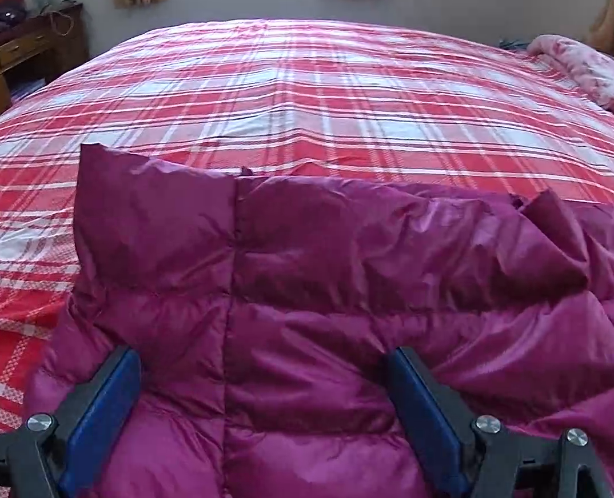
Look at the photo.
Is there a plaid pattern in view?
Yes, the bed is covered with red and white plaid fabric.
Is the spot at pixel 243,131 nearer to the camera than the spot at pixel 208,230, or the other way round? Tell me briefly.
It's the spot at pixel 208,230.
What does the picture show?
A two-fingered gripper is at a shiny magenta quilted garment on a bed with a red and white plaid cover, with a wooden piece of furniture in the background.
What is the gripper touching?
A quilted magenta puffer garment
